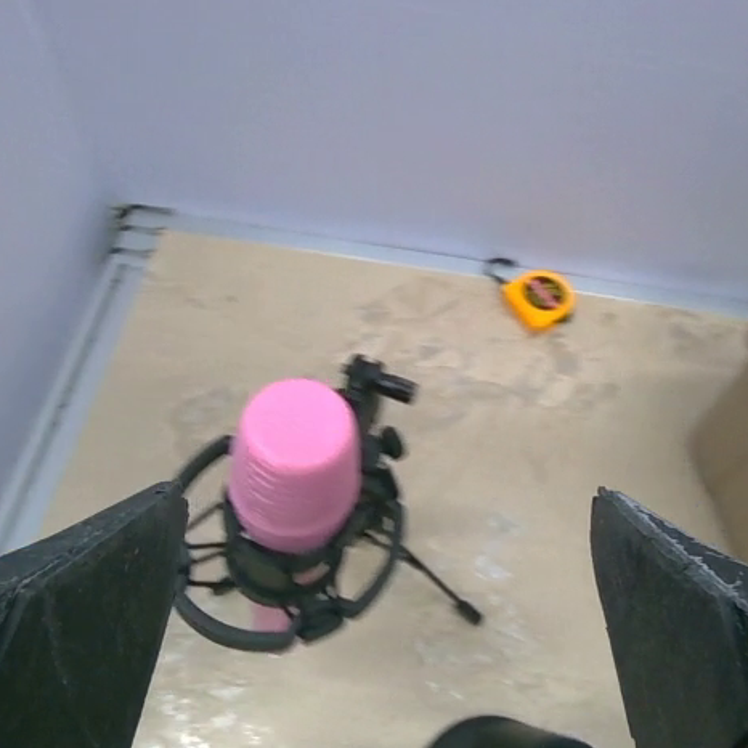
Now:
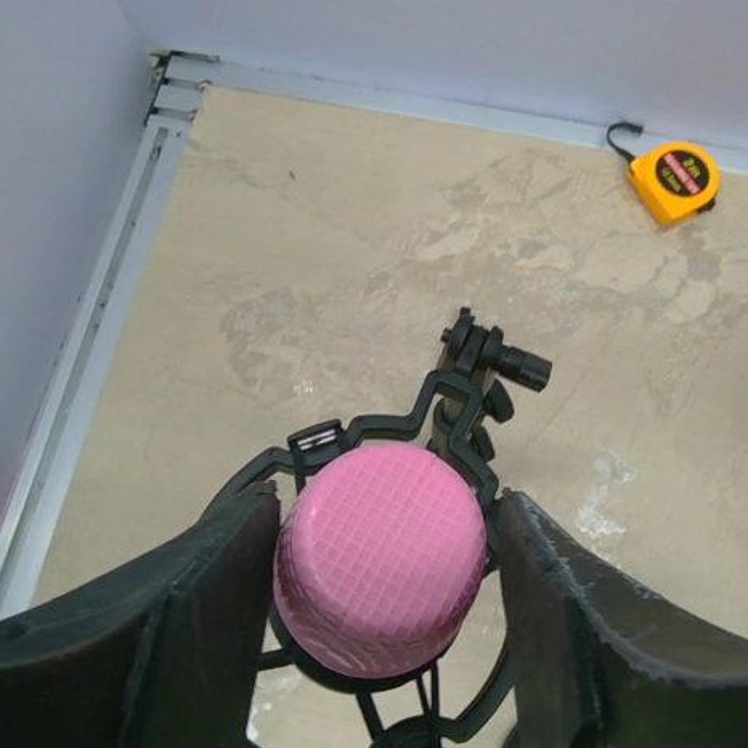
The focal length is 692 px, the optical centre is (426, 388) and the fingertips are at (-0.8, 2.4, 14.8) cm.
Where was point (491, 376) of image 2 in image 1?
[381, 395]
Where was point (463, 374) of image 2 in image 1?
[355, 390]
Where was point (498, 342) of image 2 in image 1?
[378, 370]
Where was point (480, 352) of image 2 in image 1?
[366, 375]
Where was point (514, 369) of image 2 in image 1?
[396, 390]
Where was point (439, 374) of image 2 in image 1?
[340, 389]
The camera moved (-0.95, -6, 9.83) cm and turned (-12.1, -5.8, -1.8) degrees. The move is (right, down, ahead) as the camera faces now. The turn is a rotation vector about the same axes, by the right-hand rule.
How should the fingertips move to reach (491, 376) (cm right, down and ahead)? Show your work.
Match in image 1: (381, 395)
Lens distortion: small
Corrected for the turn = (381, 395) rotated by (12.1, 5.8, 1.8) degrees = (453, 247)
Disparity in y = 247 - 376 = -129 px
Pixels from centre = 247 - 388 = -141 px
Depth = (focal length × move down - pixels from centre × move ahead) / disparity = (692 × (-6) - (-141) × 9.83) / (-129) = (-4152 - (-1386.03)) / (-129) = -2765.97 / (-129) = 21.4 cm
Right of the camera = (x - centre x) × depth / focal length = (491 - 426) × 21.4 / 692 = 2.0 cm
Down from the camera = (y - centre y) × depth / focal length = (376 - 388) × 21.4 / 692 = -0.4 cm
From the fingertips = (right, down, depth) - fingertips = (2.0, -0.4, 21.4) - (-0.8, 2.4, 14.8) = (2.8, -2.8, 6.6) cm
Between the fingers? no
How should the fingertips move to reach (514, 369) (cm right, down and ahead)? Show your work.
Match in image 1: (396, 390)
Lens distortion: small
Corrected for the turn = (396, 390) rotated by (12.1, 5.8, 1.8) degrees = (469, 242)
Disparity in y = 242 - 369 = -127 px
Pixels from centre = 242 - 388 = -146 px
Depth = (focal length × move down - pixels from centre × move ahead) / disparity = (692 × (-6) - (-146) × 9.83) / (-127) = (-4152 - (-1435.18)) / (-127) = -2716.82 / (-127) = 21.4 cm
Right of the camera = (x - centre x) × depth / focal length = (514 - 426) × 21.4 / 692 = 2.7 cm
Down from the camera = (y - centre y) × depth / focal length = (369 - 388) × 21.4 / 692 = -0.6 cm
From the fingertips = (right, down, depth) - fingertips = (2.7, -0.6, 21.4) - (-0.8, 2.4, 14.8) = (3.5, -3.0, 6.6) cm
Between the fingers? no
